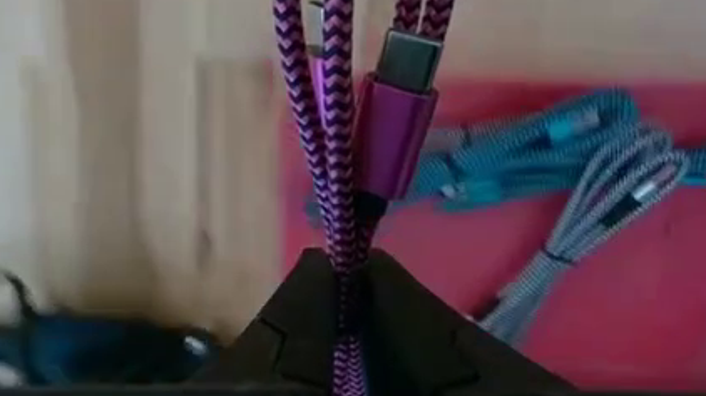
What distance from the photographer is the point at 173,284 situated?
32.9cm

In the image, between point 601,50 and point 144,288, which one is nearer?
point 601,50

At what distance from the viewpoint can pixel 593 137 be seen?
28.9cm

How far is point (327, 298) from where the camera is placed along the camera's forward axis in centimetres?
8.1

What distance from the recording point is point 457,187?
297 millimetres

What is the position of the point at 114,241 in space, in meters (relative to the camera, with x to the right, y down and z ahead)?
(-0.147, 0.027, 0.318)

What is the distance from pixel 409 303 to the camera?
0.080 metres

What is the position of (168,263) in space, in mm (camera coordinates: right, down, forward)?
(-114, 40, 324)

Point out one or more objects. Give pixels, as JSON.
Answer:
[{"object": "magenta braided USB cable", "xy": [340, 81]}]

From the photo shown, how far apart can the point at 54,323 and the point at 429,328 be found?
0.322 m

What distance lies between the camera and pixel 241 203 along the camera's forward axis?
1.033 feet

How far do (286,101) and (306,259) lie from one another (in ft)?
0.699

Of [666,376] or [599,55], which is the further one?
[666,376]

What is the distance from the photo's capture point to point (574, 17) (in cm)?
29.2

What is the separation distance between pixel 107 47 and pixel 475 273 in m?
0.247

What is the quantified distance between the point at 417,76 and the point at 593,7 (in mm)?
250

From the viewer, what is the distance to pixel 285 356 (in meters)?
0.063

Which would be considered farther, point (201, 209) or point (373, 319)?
point (201, 209)
